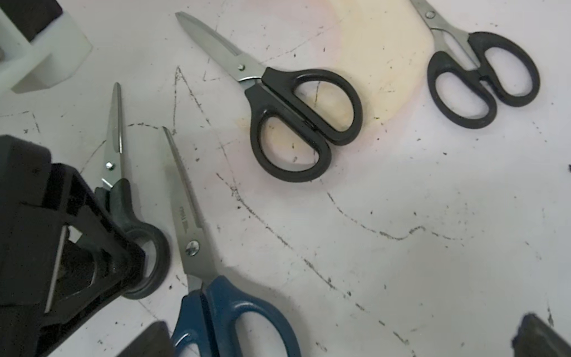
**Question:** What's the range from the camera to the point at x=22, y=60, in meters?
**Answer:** ~0.162 m.

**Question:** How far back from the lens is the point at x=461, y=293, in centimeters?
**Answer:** ~17.1 cm.

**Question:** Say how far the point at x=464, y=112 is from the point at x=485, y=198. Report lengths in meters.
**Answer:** ~0.047 m.

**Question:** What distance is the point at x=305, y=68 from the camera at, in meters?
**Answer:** ~0.236 m.

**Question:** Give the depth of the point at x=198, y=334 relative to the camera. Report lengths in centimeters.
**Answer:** ~19.4 cm.

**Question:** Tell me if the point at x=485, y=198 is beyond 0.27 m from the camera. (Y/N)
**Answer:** N.

